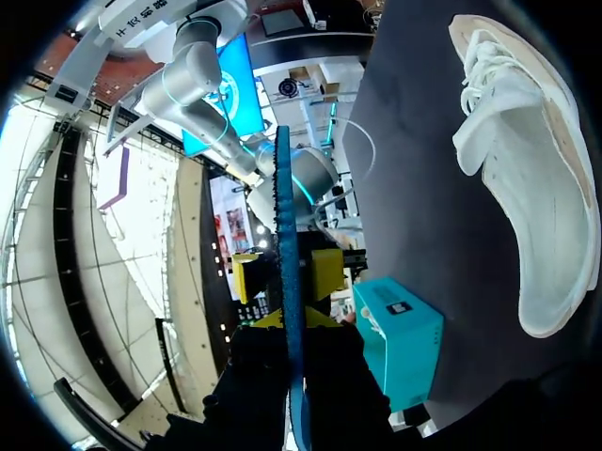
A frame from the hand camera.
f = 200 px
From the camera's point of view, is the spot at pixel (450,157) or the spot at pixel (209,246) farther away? The spot at pixel (209,246).
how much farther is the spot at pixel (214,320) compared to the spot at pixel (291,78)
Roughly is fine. 3.2 m.
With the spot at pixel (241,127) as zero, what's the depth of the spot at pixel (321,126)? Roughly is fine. 3.3 m.
